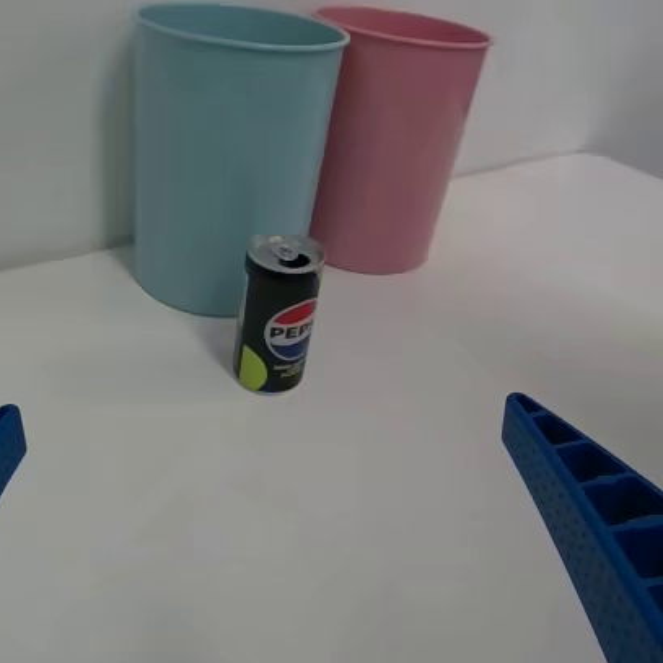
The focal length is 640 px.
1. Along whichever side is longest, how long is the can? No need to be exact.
0.11m
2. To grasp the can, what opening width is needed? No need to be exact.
0.05m
